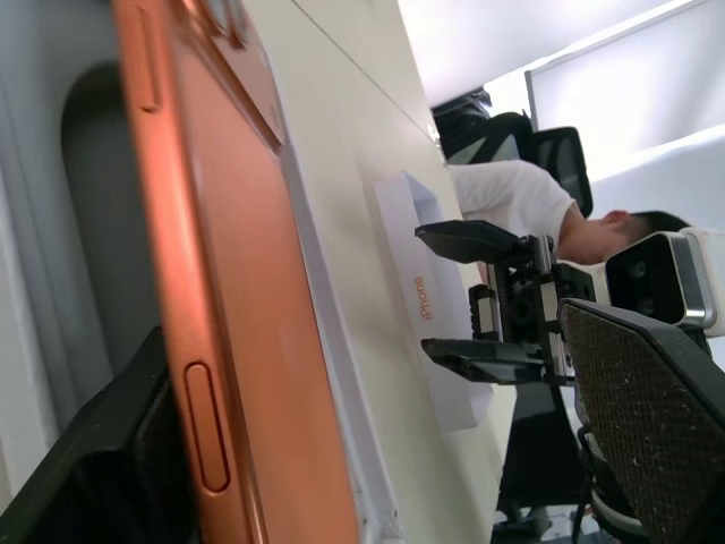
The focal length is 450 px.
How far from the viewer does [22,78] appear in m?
0.09

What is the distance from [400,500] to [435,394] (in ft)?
0.31

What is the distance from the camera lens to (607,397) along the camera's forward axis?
0.08 metres

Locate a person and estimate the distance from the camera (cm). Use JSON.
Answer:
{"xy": [527, 198], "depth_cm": 95.4}

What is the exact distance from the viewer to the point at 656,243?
0.20 meters

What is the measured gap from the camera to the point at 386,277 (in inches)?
11.42

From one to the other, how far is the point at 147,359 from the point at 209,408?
0.02 m

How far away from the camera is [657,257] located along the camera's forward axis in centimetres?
19.9

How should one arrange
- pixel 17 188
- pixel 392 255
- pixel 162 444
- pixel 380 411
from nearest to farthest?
pixel 162 444 → pixel 17 188 → pixel 380 411 → pixel 392 255

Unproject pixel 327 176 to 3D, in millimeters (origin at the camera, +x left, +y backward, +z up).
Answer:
(19, -252, 56)

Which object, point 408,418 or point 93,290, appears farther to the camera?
point 408,418

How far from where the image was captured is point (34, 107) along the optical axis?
87 mm

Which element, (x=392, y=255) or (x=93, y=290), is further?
(x=392, y=255)

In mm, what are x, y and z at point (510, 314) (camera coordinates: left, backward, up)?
(-80, -243, -21)

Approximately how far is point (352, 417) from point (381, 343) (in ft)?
0.21

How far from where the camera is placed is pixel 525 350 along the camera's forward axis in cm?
21.9

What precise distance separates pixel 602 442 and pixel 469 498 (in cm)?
27.3

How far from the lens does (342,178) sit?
10.66 inches
